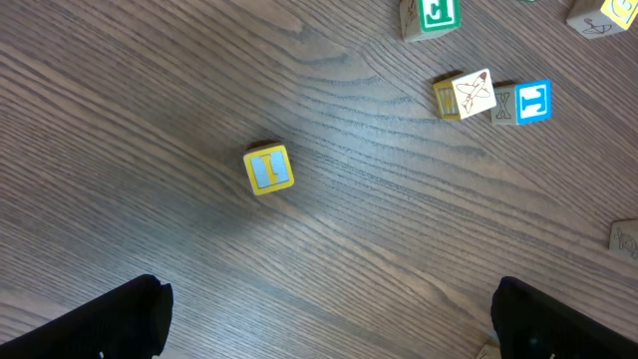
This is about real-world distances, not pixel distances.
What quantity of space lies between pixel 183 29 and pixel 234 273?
7.50 inches

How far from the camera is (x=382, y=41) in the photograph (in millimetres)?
250

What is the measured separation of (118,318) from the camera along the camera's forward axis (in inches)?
2.96

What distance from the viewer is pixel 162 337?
9.7 centimetres

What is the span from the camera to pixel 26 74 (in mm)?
219

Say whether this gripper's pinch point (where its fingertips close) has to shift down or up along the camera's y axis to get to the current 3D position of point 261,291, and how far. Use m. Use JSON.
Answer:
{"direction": "down", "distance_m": 0.061}

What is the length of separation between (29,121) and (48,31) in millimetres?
63

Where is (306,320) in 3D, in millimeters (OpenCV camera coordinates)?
(-13, 124, 286)

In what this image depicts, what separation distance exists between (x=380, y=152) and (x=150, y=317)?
211 mm

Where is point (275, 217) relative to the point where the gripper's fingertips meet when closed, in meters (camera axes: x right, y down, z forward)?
(-0.036, -0.003, 0.169)

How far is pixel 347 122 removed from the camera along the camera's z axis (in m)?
0.258

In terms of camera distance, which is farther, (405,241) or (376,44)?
(405,241)

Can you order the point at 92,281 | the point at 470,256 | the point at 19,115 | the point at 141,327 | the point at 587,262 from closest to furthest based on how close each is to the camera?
the point at 141,327, the point at 19,115, the point at 92,281, the point at 470,256, the point at 587,262

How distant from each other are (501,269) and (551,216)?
0.225 ft

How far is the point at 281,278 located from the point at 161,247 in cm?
9.9

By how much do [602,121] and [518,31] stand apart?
119 mm

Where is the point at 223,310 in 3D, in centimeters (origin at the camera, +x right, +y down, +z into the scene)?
(-8.2, 11.0, 27.3)

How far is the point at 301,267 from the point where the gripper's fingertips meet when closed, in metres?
0.185

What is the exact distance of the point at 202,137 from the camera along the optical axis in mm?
244

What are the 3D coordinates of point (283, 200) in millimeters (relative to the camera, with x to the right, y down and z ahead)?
(-30, 17, 262)

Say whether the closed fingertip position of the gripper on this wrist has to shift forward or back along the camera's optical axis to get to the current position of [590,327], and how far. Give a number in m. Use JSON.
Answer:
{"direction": "back", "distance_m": 0.031}

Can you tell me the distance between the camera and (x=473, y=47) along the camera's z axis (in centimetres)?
26.1

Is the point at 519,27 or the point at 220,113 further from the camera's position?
the point at 519,27

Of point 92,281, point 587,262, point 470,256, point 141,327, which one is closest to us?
point 141,327

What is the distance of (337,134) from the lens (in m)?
0.259

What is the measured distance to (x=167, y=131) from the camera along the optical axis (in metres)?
0.239

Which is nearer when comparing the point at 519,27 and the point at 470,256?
the point at 519,27
